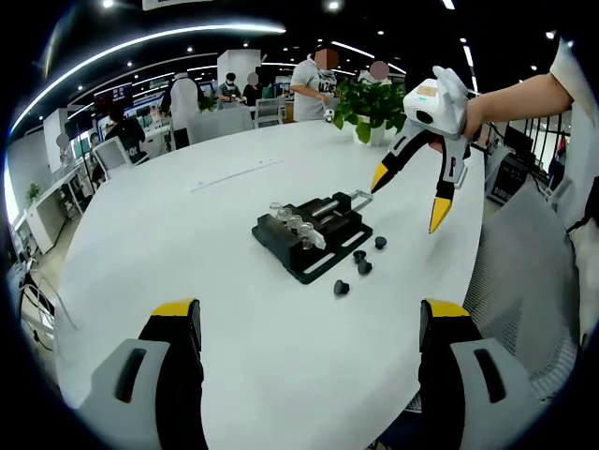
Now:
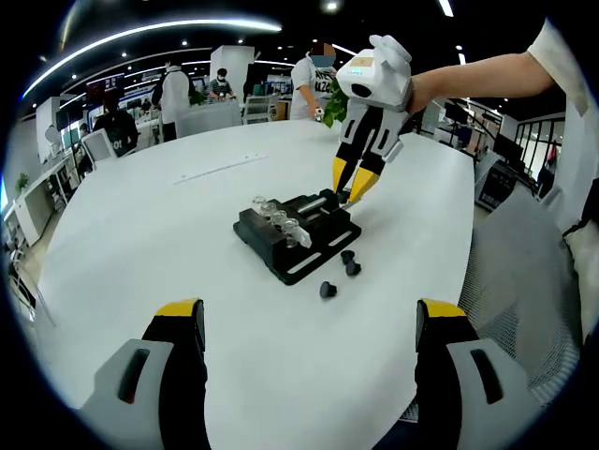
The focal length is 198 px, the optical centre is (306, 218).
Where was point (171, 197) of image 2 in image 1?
[189, 203]
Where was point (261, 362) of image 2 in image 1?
[279, 355]
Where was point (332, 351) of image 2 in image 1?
[345, 344]
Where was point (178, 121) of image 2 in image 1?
[190, 127]
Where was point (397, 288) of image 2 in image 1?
[406, 285]
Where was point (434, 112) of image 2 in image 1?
hidden
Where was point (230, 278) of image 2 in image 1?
[250, 279]
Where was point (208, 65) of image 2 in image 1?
[215, 69]
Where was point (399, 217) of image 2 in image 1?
[409, 217]
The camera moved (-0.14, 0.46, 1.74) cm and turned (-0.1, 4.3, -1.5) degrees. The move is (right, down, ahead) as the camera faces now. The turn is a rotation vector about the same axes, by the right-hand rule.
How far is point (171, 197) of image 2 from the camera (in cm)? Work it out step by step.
Match in image 1: (189, 203)
Lens distortion: too large to triangulate
Estimated depth: about 35.5 cm
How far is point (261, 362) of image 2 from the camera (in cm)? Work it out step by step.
Match in image 1: (279, 355)
Lens distortion: too large to triangulate
Estimated depth: about 13.8 cm
